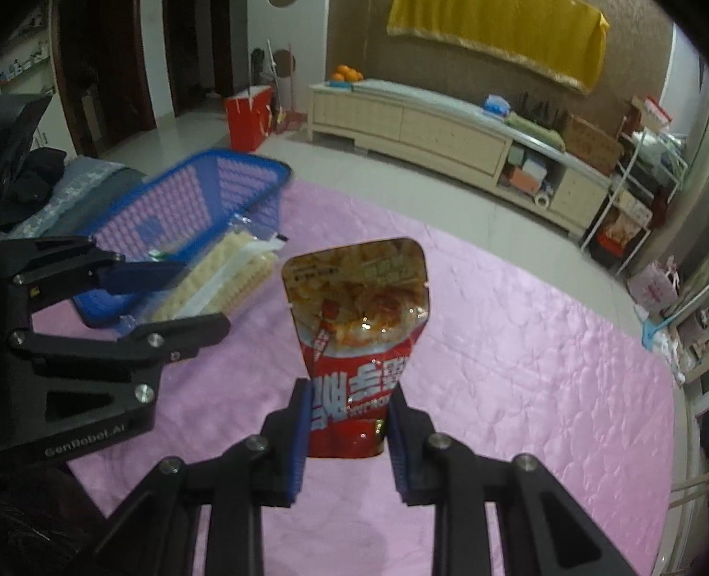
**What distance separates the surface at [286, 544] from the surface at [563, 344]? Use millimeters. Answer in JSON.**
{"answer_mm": 425}

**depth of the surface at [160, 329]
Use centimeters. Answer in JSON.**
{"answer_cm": 9.8}

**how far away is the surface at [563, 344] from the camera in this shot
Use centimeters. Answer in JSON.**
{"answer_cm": 34.4}

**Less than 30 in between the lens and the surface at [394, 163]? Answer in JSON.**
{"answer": false}

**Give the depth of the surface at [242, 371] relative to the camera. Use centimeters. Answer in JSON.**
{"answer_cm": 28.9}

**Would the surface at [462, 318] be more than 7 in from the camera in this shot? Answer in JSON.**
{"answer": true}

